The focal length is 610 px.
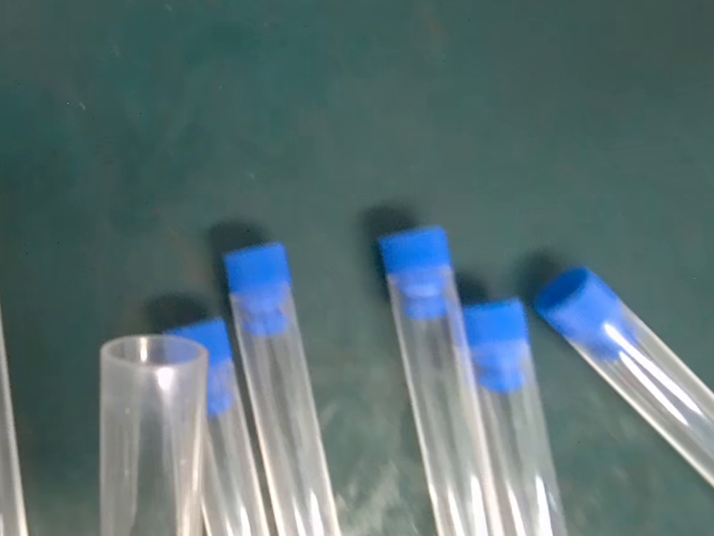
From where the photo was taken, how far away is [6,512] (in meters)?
0.128

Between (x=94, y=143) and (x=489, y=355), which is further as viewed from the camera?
(x=489, y=355)

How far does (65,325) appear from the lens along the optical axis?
13.5 centimetres

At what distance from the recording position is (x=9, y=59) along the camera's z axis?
0.435 feet

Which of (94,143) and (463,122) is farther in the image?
(463,122)

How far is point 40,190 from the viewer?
13.4 cm

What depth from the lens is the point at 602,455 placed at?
0.184 m

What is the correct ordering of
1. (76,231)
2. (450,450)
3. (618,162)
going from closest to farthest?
(76,231) < (450,450) < (618,162)

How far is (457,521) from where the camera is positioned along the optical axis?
0.168 m

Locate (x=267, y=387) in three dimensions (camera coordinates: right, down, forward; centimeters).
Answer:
(-2.3, 2.8, 15.2)

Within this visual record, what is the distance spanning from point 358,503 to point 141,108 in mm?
107

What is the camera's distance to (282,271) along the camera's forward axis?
15.3 centimetres

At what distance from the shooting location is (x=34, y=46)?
5.31 inches

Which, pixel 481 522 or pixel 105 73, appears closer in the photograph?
pixel 105 73

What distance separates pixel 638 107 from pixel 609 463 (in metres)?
0.086

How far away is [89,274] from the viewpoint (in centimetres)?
13.8

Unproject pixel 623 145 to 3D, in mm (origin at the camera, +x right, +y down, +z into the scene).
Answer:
(64, -30, 190)

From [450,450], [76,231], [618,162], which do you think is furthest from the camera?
[618,162]

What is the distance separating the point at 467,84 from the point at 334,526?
0.111m

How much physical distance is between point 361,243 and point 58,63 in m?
0.088

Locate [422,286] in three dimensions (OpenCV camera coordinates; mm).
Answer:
(13, 4, 165)

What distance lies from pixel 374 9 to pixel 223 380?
3.85 inches

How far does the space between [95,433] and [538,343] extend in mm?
115
